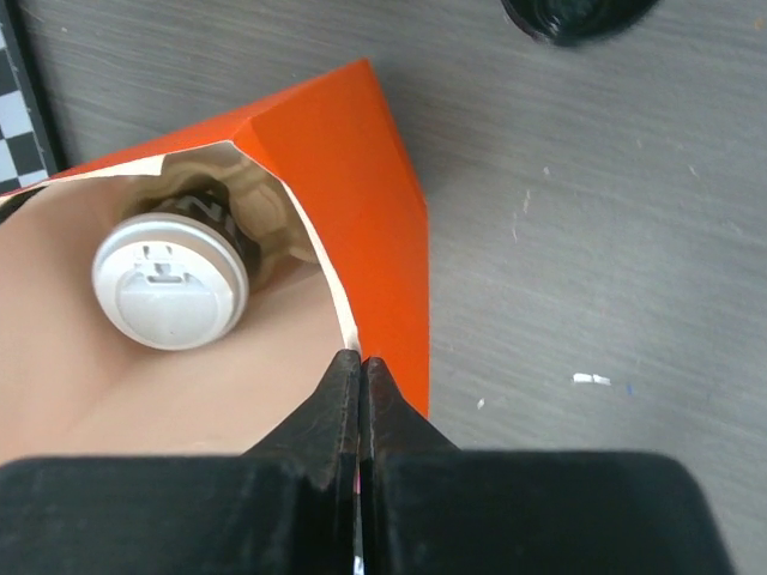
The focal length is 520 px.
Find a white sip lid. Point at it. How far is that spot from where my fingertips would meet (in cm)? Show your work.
Where the fingertips would meet: at (360, 357), depth ~ 14.9 cm
White sip lid: at (170, 282), depth ~ 24.2 cm
Forward = object depth - fingertip depth = 24.2 - 14.9 = 9.3 cm
Right of the fingertips ~ -9.1 cm
Down from the fingertips ~ -2.4 cm
Total distance = sqrt(forward**2 + right**2 + down**2) = sqrt(9.3**2 + (-9.1)**2 + (-2.4)**2) = 13.2 cm
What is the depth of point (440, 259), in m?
0.41
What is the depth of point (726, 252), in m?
0.36
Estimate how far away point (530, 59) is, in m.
0.36
